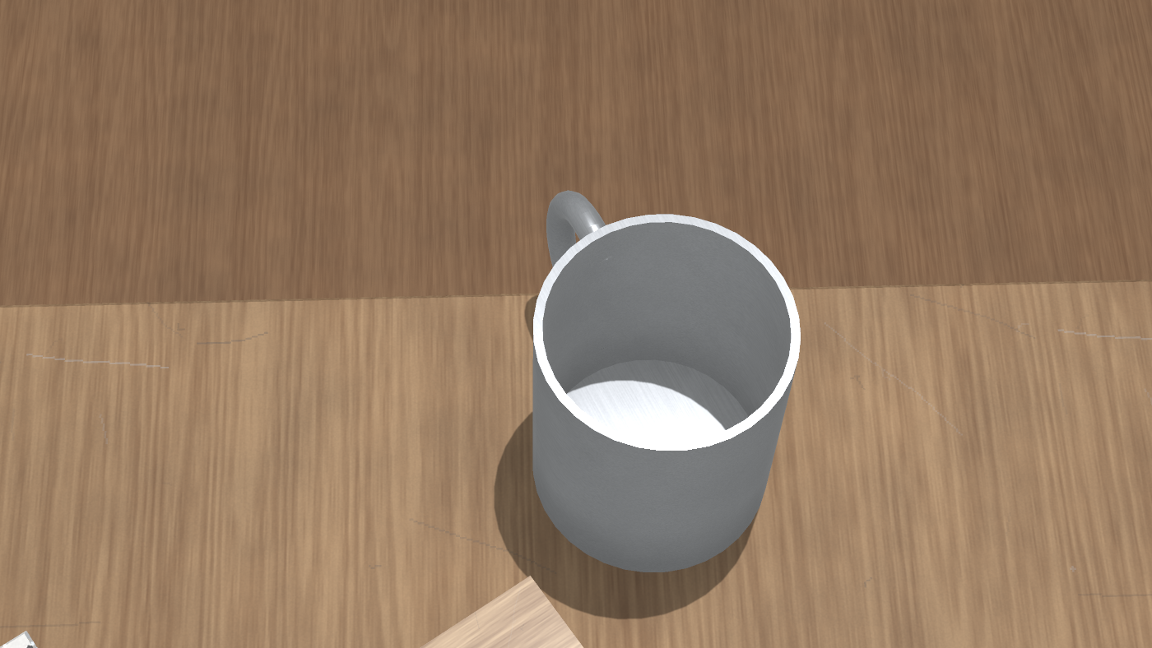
Does a 1 inch opening suffice to grasp the mug across its width?
no

What's the distance to the mug from the camera position? Report lengths in inches.
roughly 29.8 inches

